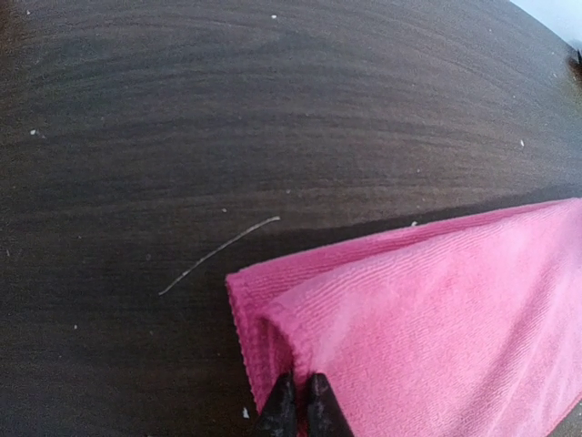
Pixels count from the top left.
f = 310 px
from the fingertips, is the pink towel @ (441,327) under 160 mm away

yes

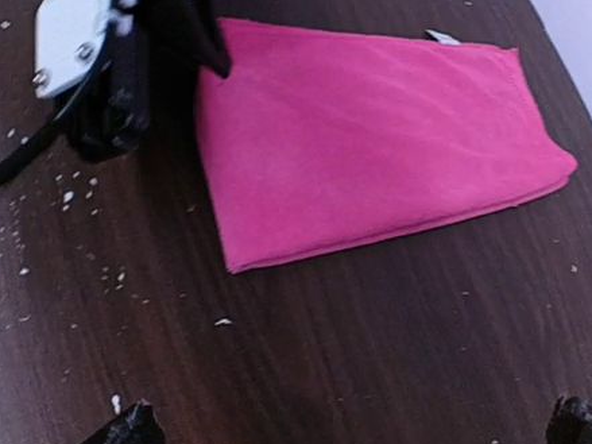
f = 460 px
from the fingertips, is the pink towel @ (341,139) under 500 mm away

yes

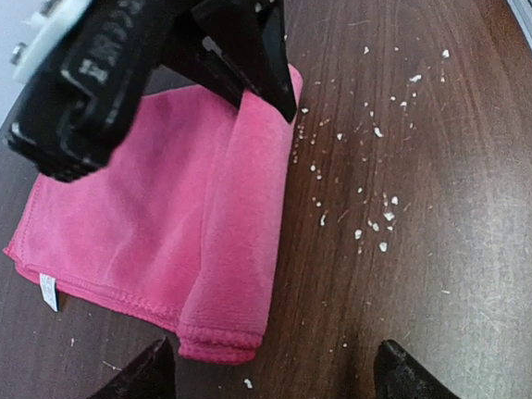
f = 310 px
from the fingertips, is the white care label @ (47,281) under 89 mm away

no

